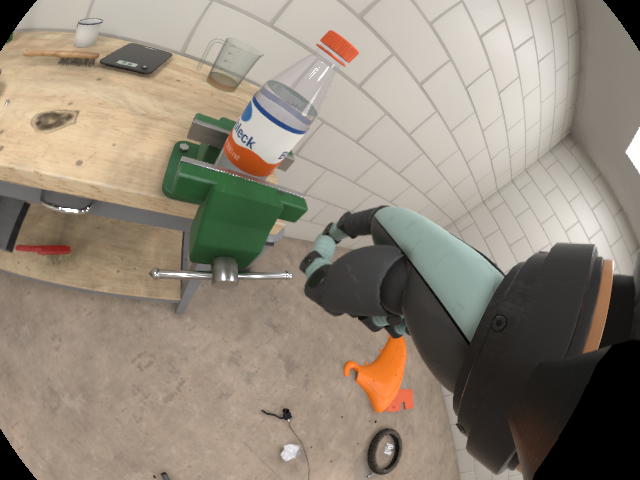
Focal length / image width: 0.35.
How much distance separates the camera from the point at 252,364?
1.023 m

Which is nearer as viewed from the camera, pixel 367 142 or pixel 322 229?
pixel 367 142

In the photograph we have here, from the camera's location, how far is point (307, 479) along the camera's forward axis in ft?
2.423

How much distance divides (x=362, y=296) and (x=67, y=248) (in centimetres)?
100.2

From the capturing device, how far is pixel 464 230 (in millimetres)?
2209

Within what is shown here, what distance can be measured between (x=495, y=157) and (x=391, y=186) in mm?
1044

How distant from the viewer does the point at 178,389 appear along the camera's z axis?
2.322ft

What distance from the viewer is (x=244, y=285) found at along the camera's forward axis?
4.130 feet

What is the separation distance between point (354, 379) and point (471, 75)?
2034 millimetres

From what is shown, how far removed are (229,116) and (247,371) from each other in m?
1.127

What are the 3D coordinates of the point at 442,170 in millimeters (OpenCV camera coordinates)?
(905, -514, 1429)

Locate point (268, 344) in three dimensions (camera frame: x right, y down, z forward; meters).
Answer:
(-0.292, 0.592, 1.152)

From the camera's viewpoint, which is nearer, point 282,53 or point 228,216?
point 228,216

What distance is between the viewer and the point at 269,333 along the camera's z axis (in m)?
1.195

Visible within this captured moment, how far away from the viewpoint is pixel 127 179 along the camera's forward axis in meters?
0.225

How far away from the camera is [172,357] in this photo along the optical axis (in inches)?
30.55

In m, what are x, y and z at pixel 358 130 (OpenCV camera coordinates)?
(0.190, -0.541, 1.004)

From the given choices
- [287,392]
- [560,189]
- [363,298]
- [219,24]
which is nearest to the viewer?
[363,298]

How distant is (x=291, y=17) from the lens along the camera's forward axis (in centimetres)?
47.9

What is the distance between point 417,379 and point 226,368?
1887 millimetres

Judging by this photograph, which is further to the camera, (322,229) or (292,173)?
(322,229)

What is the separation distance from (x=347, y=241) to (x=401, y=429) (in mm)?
1813

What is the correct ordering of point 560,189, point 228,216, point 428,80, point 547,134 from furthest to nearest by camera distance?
point 560,189, point 547,134, point 428,80, point 228,216
